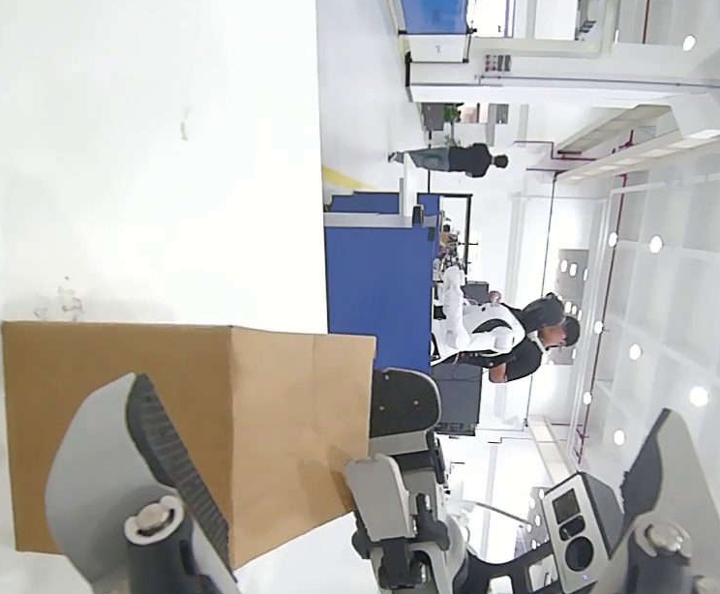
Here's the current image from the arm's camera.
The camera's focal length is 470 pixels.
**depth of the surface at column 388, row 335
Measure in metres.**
Estimated at 1.16 m.

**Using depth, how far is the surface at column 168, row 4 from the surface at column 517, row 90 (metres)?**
Straight line: 6.18 m.

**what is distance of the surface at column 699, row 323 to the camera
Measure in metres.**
About 5.17 m.

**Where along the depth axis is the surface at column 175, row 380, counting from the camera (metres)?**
I'd estimate 0.15 m.

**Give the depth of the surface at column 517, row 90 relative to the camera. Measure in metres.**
Estimated at 5.70 m.

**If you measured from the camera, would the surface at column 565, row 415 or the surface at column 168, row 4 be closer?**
Pretty sure it's the surface at column 168, row 4.

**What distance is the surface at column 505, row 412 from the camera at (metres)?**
6.72 m from the camera.

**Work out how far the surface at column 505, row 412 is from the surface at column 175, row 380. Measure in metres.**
approx 7.15 m

